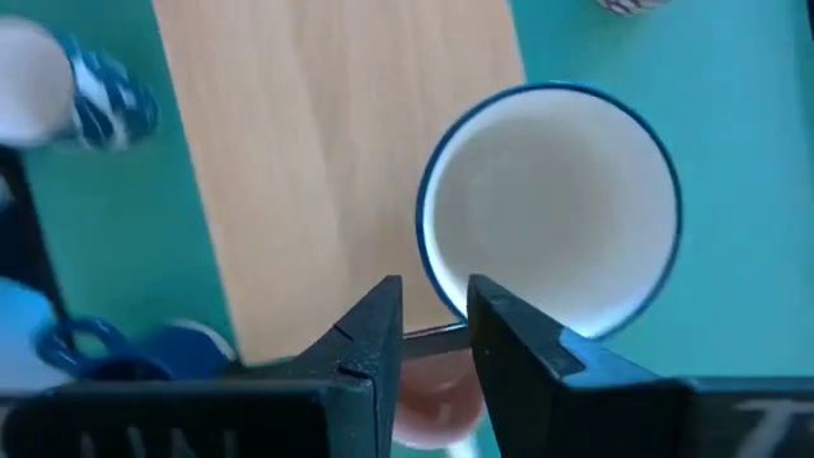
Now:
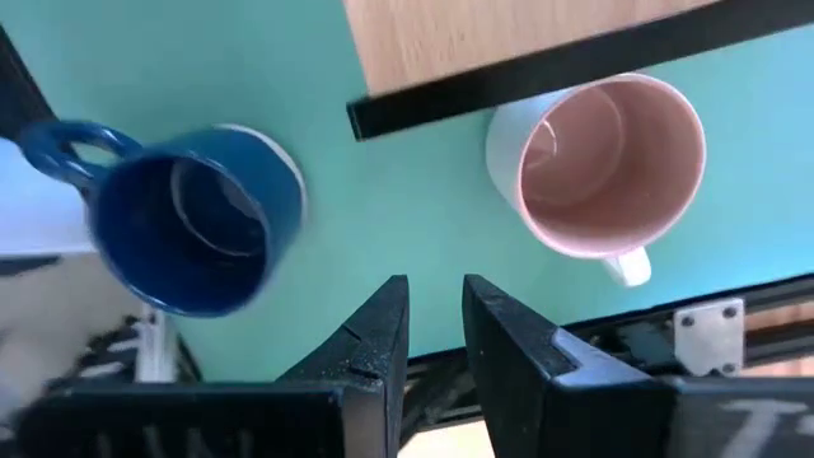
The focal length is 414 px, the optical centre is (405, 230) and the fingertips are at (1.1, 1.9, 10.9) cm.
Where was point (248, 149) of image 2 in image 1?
[192, 348]
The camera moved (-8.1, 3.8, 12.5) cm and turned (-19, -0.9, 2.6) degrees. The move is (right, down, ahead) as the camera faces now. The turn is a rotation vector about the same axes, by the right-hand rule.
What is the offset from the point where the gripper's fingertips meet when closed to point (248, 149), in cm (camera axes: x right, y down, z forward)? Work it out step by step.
In image 1: (192, 348)
Lens distortion: small
With the camera's turn undone = (192, 348) rotated by (19, 0.9, -2.6) degrees = (211, 216)
Shift in y = 216 - 149 = 67 px
Pixels from centre = 216 - 230 = -14 px
Depth = (focal length × move down - pixels from centre × move ahead) / shift = (414 × 3.8 - (-14) × 12.5) / 67 = (1573.2 - (-175)) / 67 = 1748.2 / 67 = 26.1 cm
Right of the camera = (x - centre x) × depth / focal length = (248 - 405) × 26.1 / 414 = -9.9 cm
Down from the camera = (y - centre y) × depth / focal length = (149 - 230) × 26.1 / 414 = -5.1 cm
From the fingertips = (right, down, depth) - fingertips = (-9.9, -5.1, 26.1) - (1.1, 1.9, 10.9) = (-11.0, -7.0, 15.2) cm
If I closed now, would that point be between the fingertips? no
